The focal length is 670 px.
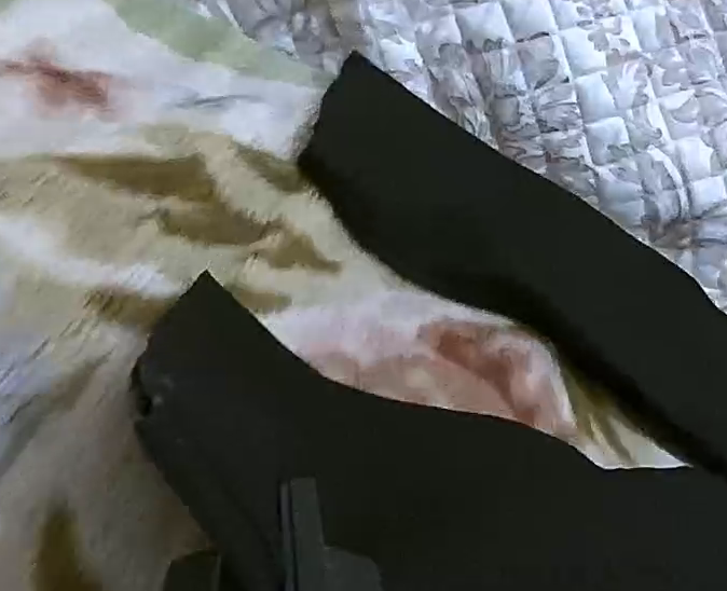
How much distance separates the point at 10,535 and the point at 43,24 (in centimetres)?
25.0

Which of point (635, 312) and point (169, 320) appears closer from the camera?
point (169, 320)

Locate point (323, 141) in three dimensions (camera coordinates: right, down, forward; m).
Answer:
(-0.018, -0.071, 0.300)

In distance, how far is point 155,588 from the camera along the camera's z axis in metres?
0.16

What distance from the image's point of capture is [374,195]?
301 millimetres

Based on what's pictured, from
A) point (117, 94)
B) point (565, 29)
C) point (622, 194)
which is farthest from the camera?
point (622, 194)

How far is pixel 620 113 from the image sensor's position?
1.479ft

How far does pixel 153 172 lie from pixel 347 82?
164 millimetres

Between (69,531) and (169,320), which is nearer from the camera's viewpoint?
(69,531)

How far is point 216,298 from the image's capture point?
21.7 centimetres

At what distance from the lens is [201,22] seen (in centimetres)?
39.2

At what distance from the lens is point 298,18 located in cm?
43.4

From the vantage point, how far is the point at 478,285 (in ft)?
1.05

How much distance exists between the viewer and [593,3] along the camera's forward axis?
425 millimetres

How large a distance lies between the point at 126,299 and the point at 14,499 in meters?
0.08

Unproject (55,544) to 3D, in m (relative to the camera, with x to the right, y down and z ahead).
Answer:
(-0.074, 0.061, 0.142)

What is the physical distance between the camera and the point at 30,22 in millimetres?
270

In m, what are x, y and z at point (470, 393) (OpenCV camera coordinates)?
(0.046, 0.041, 0.276)

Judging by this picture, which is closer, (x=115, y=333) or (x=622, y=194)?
(x=115, y=333)

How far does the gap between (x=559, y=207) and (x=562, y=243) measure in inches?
1.45

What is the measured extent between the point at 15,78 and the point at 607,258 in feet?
1.07

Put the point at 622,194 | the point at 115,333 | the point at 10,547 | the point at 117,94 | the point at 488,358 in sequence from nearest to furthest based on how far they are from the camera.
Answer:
the point at 10,547
the point at 115,333
the point at 117,94
the point at 488,358
the point at 622,194

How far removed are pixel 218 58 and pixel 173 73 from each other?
0.06 metres
